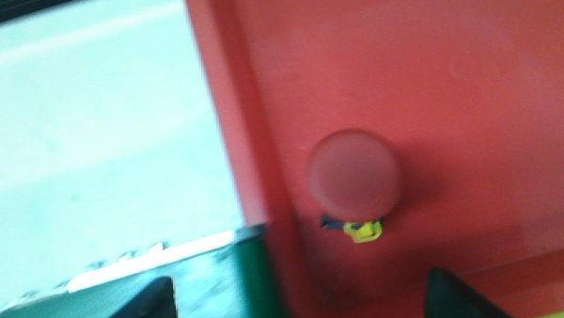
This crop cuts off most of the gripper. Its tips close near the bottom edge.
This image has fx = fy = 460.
Input: Should the end effector go left or right so it's aligned with the red tray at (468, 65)?
Options: right | left
Output: right
Input: From the fingertips, how far forward (along the gripper axis) is the red tray?
Options: 1.000 m | 0.165 m | 0.549 m | 0.301 m
Output: 0.165 m
Input: Find the gripper-frame vertical offset from the pointing axis to the red tray.
Options: down 0.041 m | up 0.041 m
Output: up 0.041 m
